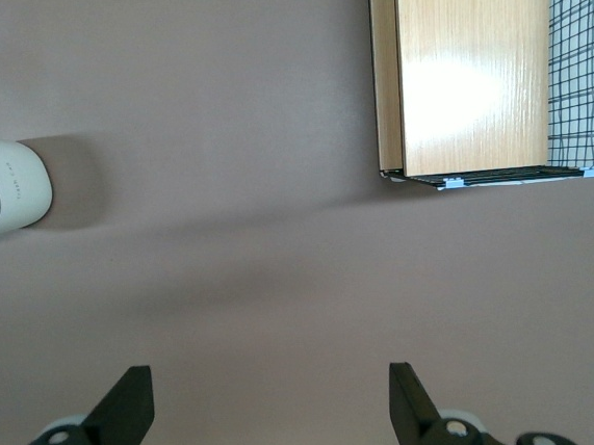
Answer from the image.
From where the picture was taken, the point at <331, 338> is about 634 mm away.
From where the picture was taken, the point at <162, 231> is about 612 mm away.
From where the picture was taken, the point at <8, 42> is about 573 mm away.
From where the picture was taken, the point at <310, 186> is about 599 mm away.
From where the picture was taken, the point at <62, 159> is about 597 mm away.
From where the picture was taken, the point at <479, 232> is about 606 mm away.
